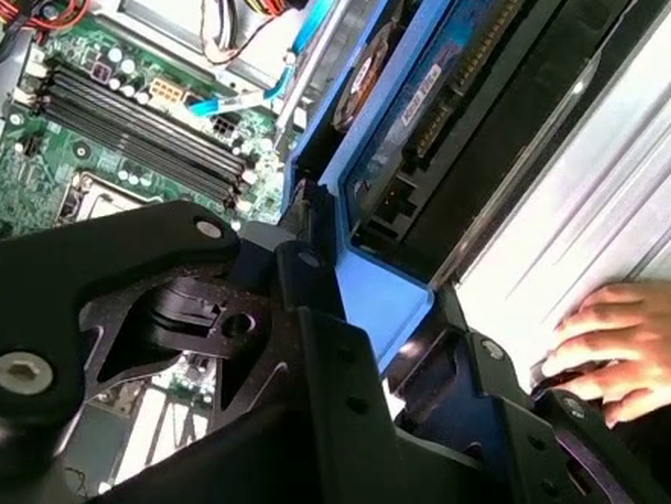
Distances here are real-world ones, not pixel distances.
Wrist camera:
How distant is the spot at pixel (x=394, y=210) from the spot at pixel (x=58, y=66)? 317 millimeters
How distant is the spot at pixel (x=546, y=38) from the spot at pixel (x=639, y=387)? 414 millimeters
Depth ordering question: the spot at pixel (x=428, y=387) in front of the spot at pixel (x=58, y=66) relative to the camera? Yes
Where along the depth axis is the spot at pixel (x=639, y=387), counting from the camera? 459 millimeters
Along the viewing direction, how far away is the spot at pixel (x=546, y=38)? 124 millimeters
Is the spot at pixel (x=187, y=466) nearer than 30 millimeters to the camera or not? No
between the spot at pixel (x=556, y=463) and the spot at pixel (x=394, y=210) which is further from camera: The spot at pixel (x=394, y=210)
